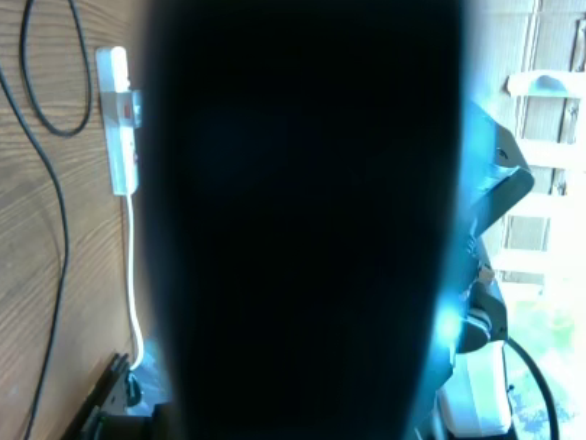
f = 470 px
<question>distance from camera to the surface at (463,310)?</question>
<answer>Looks like 273mm.</answer>
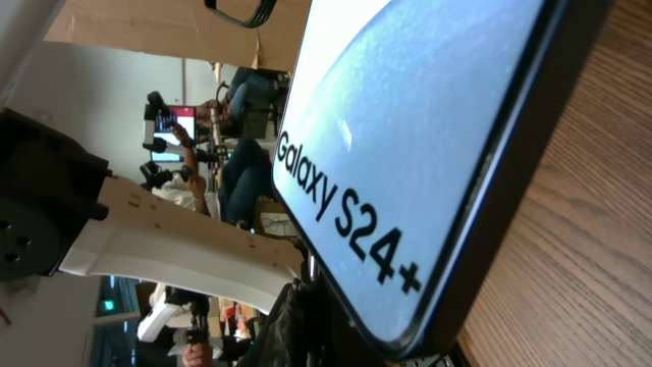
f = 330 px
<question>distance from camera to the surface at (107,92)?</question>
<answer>Looks like 3562mm.</answer>
